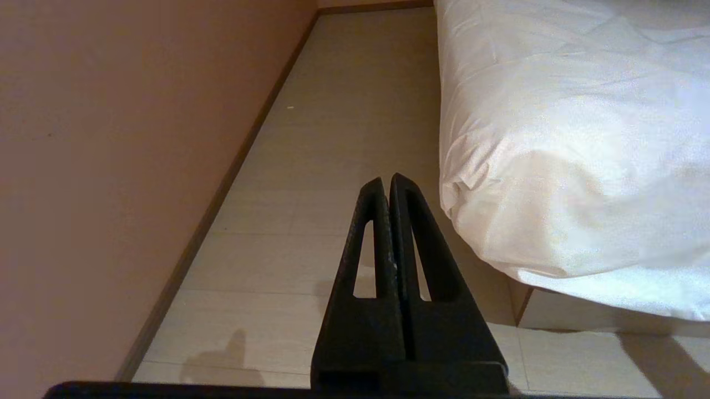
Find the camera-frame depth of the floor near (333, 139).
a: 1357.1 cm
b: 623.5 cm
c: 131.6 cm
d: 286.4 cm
c
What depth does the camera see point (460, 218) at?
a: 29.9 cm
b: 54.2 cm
b
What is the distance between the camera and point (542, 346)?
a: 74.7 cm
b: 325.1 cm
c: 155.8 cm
a
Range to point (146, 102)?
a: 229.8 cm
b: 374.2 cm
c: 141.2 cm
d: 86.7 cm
d
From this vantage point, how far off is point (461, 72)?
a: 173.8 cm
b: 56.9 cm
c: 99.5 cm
b
